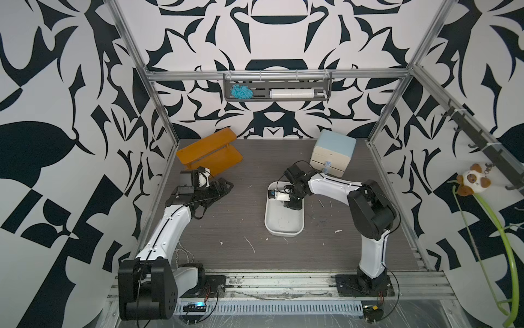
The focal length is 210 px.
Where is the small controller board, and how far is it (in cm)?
(201, 307), 73.4 cm
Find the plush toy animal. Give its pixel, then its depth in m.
(472, 181), 0.611 m
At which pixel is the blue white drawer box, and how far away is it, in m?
(332, 153), 0.968 m
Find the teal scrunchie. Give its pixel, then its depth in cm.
(242, 92), 91.9 cm
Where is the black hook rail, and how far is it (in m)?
(500, 163), 0.552 m
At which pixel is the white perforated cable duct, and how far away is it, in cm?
(217, 309), 71.1 cm
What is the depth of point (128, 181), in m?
0.86
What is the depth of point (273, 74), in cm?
92.1
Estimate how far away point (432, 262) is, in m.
0.83
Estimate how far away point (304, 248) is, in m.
0.84
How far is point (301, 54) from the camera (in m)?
0.89
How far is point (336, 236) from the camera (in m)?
0.87
